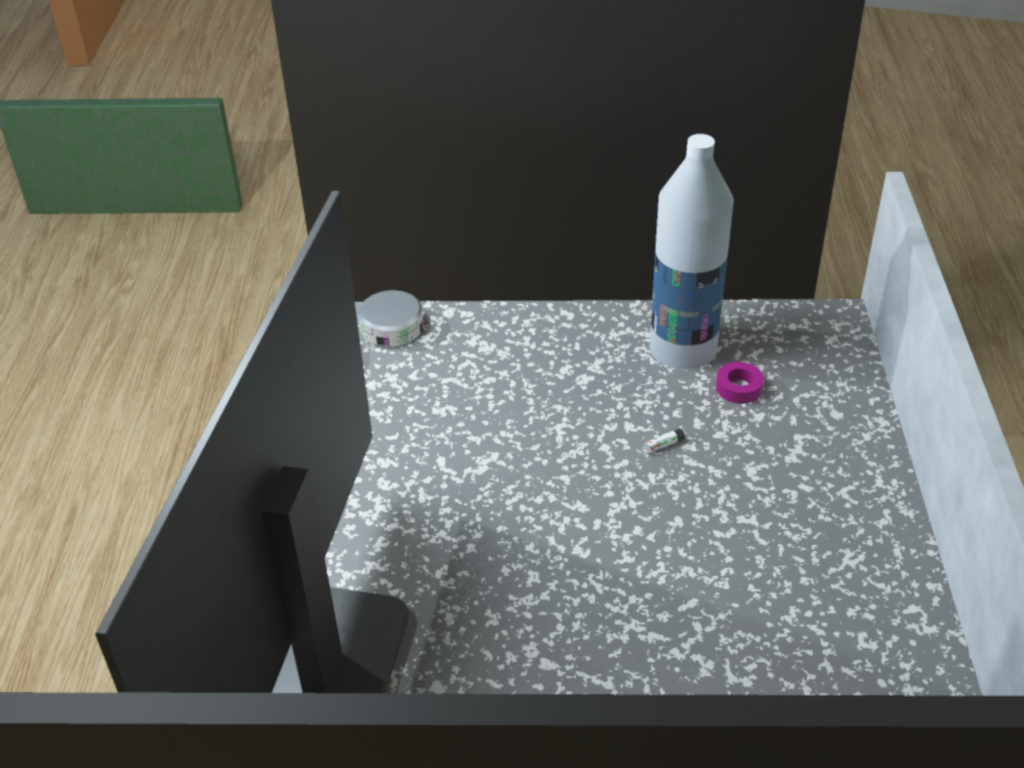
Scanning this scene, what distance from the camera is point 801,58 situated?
187.3cm

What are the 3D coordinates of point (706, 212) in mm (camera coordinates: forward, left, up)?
(1491, -227, 200)

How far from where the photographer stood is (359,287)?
2.171 metres

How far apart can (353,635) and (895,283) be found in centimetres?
79.1

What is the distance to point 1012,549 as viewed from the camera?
118.8 cm

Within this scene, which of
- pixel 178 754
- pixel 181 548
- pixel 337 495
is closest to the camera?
pixel 178 754

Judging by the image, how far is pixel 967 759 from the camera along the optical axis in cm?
70.8

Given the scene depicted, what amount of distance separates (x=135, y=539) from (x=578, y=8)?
1.251 metres

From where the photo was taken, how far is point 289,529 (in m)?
1.109

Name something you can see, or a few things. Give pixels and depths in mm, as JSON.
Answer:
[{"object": "battery", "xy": [664, 440], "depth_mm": 1533}]

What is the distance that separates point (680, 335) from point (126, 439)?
136.5cm

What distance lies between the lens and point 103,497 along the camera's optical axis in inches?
95.59

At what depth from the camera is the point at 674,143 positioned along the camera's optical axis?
1972 mm

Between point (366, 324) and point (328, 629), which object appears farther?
point (366, 324)

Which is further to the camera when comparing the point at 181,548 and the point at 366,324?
the point at 366,324

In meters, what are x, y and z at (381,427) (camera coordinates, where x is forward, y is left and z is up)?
(1.579, 0.161, -0.054)

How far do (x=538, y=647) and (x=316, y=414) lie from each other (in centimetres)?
34.1

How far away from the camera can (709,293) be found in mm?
1571
